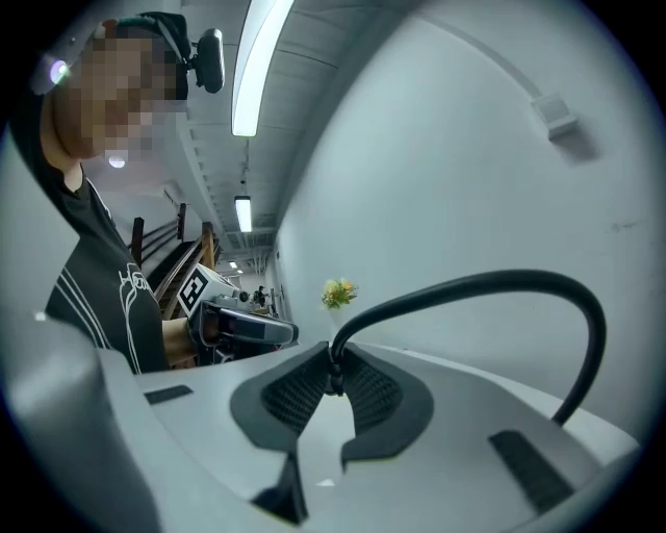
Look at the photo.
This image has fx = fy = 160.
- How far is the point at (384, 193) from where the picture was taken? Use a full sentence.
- The point at (384, 193) lies at roughly 0.619 metres from the camera.
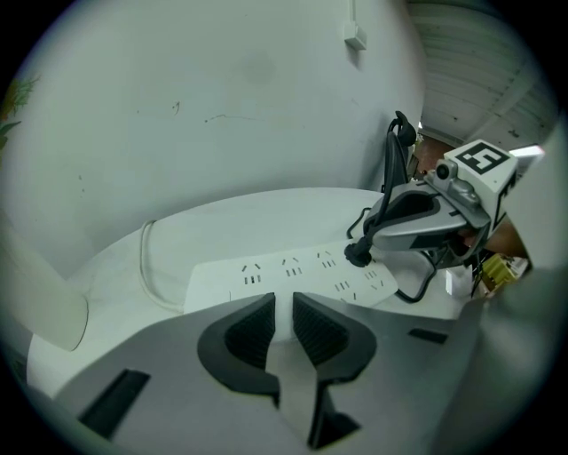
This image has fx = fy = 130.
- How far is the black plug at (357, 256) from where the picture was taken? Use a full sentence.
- The black plug at (357, 256) lies at roughly 0.150 metres from the camera.
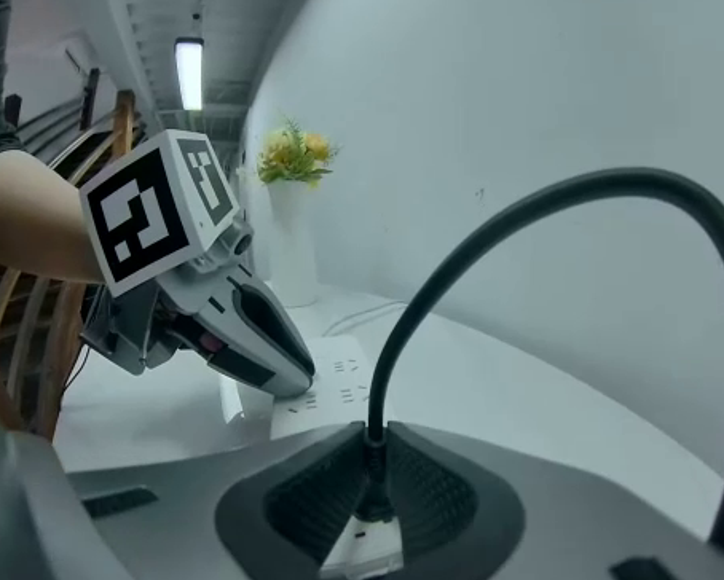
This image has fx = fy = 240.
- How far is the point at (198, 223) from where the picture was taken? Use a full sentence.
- The point at (198, 223) lies at roughly 0.104 metres from the camera.
